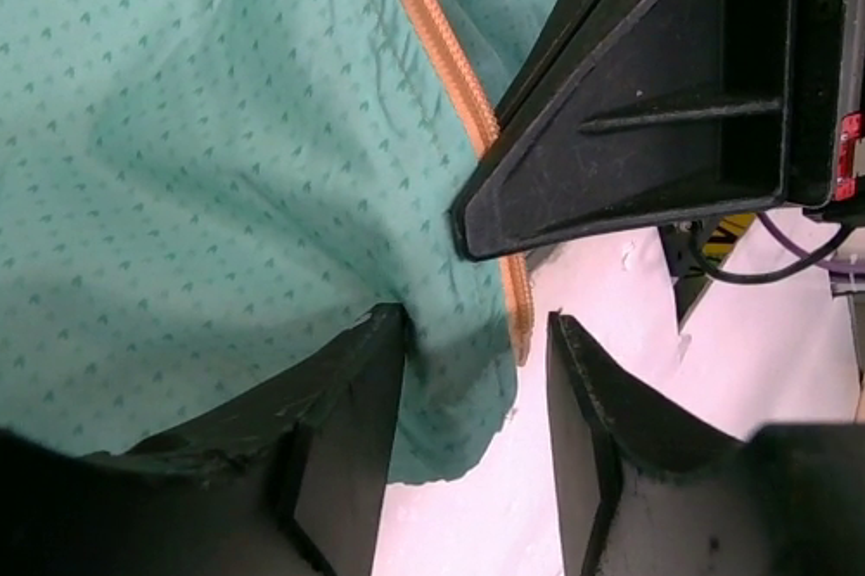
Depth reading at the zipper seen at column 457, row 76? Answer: 14.2 centimeters
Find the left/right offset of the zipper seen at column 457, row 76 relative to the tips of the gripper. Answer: Left 0.3 centimeters
